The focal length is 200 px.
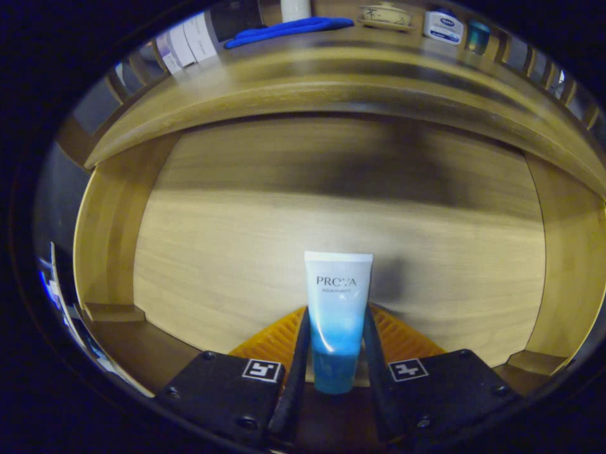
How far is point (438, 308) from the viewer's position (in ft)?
0.399

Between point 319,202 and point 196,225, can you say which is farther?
point 196,225

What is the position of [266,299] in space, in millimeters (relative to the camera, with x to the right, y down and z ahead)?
(-31, 66, 154)

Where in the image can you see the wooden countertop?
(334, 69)

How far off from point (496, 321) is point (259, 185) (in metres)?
0.272

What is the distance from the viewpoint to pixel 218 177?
0.631 ft

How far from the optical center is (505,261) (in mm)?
111

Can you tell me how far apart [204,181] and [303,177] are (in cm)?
11.1

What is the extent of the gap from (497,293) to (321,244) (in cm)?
17.2

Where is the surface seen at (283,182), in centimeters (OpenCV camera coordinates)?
(-1.8, -4.4, 17.4)

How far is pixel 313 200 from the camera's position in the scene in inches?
6.46

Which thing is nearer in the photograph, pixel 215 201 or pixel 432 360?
pixel 432 360

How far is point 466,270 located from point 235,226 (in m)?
0.203

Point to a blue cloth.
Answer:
(287,29)

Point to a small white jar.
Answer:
(443, 27)

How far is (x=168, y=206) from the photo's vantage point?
20.5 centimetres

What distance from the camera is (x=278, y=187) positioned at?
174 millimetres

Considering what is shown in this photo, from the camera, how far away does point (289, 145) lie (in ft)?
0.595

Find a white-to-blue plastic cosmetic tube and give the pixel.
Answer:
(336, 315)

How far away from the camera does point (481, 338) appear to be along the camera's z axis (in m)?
0.100

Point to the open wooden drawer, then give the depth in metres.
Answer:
(334, 221), 0.157 metres

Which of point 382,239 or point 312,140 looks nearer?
point 382,239
